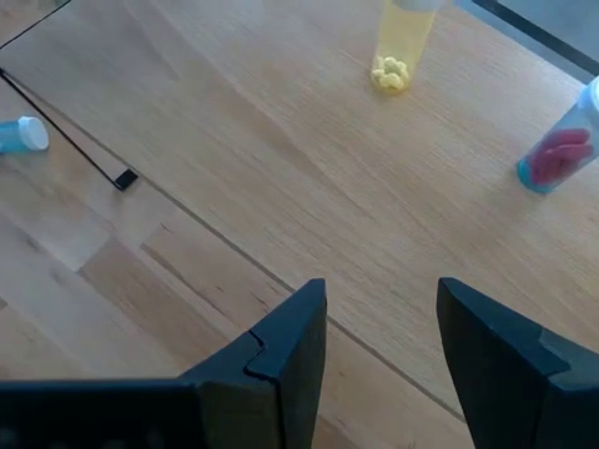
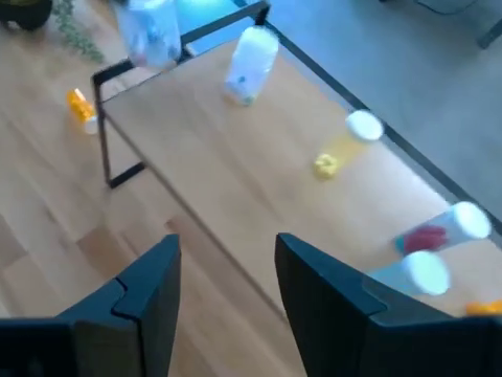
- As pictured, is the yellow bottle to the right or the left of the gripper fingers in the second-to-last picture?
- right
